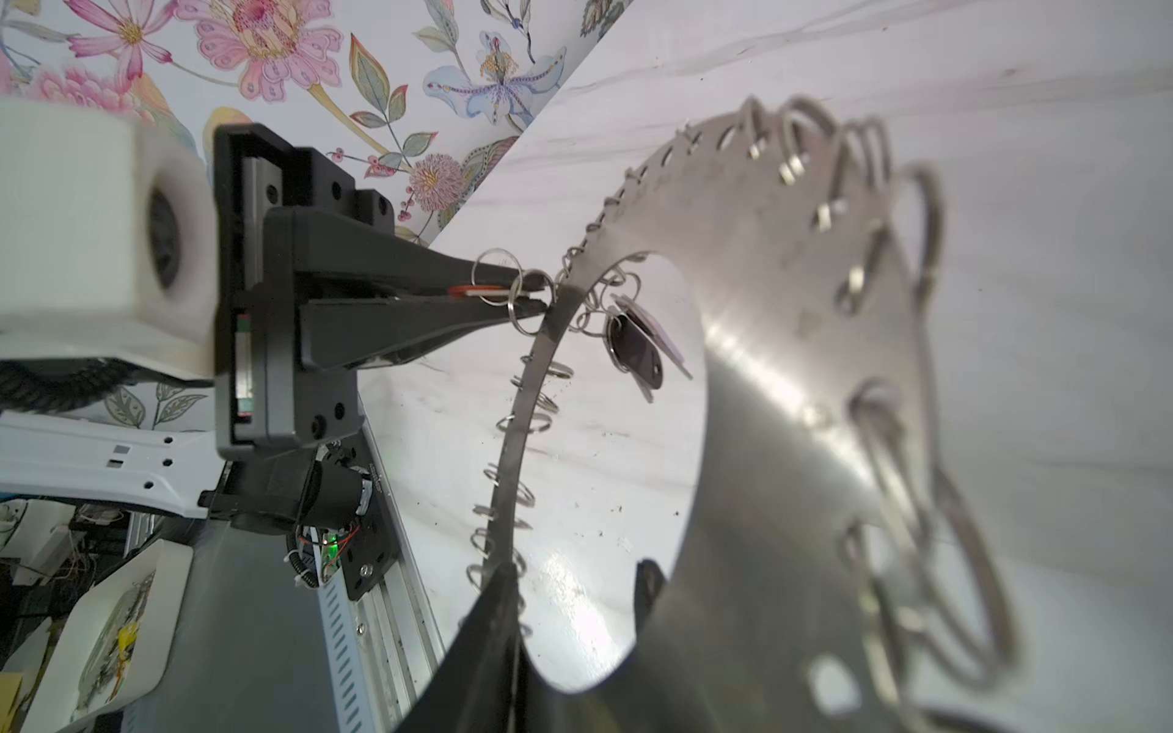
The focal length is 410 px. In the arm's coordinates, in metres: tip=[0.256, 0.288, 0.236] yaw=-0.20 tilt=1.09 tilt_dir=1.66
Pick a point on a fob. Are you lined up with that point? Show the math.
Fob: at (469, 292)
Spot straight below the gripper: (735, 598)
Offset right in the picture ≈ -0.030 m
Offset up in the picture ≈ 0.083 m
Picture right, in the arm's axes = (cos(yaw), sin(yaw)) = (cos(-0.20), sin(-0.20)) = (0.980, -0.199)
Picture up, in the arm's axes = (-sin(yaw), cos(yaw)) = (0.199, 0.980)
Move = offset right × picture right + offset up × picture up = -0.030 × (0.980, -0.199) + 0.083 × (0.199, 0.980) = (-0.013, 0.087) m
New position = tip + move = (0.256, 0.288) + (-0.013, 0.087) = (0.243, 0.375) m
Distance to move = √((-0.013)² + 0.087²) = 0.088 m
Lined up (within 0.02 m)? 0.088 ≥ 0.02, so no
